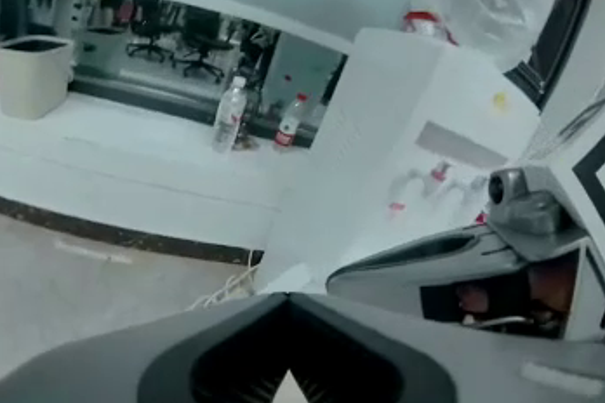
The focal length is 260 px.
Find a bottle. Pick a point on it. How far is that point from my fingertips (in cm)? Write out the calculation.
Where the fingertips would meet: pixel (305, 288), depth ≈ 11.0 cm
Bottle: pixel (232, 108), depth ≈ 69.2 cm
Forward = object depth − fingertip depth = 69.2 − 11.0 = 58.2 cm
Right of the fingertips ≈ -15.6 cm
Down from the fingertips ≈ -21.2 cm
Total distance = √(forward² + right² + down²) = √(58.2² + (-15.6)² + (-21.2)²) = 63.9 cm
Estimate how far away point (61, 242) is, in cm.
70.0
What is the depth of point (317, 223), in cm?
52.9
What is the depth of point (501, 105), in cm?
33.9
